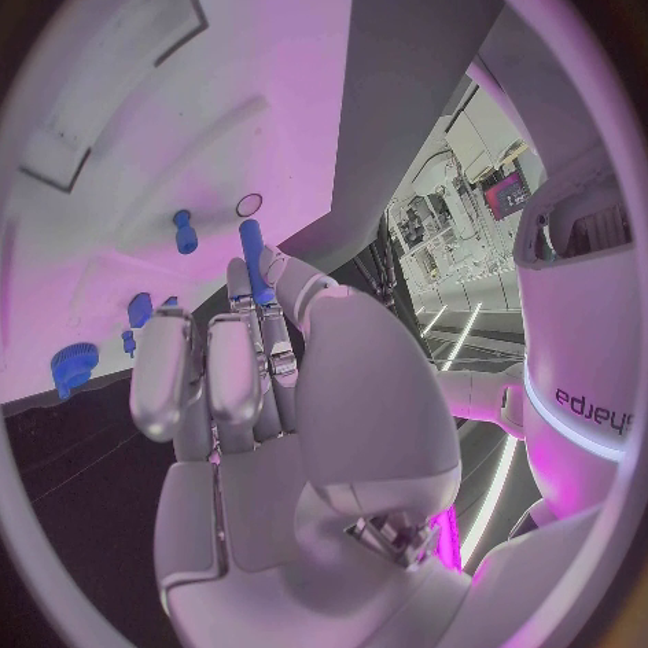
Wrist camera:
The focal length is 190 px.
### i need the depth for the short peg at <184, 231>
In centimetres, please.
8.2

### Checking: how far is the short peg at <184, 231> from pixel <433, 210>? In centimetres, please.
343.5

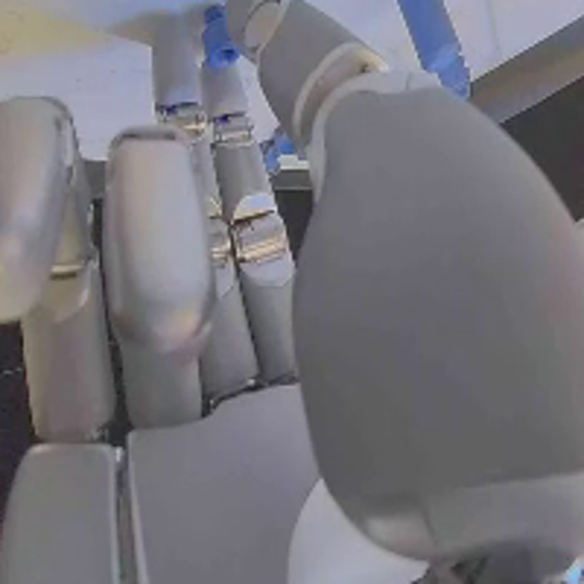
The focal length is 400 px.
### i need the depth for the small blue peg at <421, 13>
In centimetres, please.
11.4

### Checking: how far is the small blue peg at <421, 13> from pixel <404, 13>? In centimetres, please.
0.7

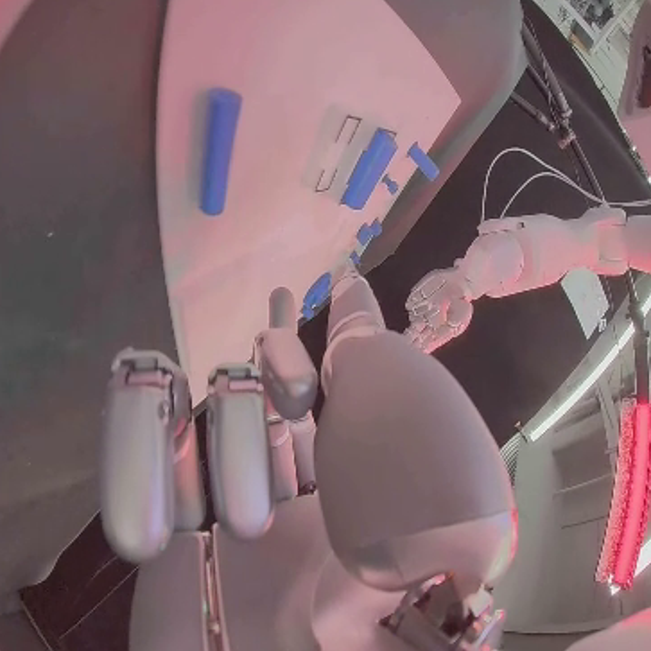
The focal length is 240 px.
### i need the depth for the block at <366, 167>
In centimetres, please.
18.0

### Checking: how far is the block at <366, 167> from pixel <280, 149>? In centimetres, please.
7.7

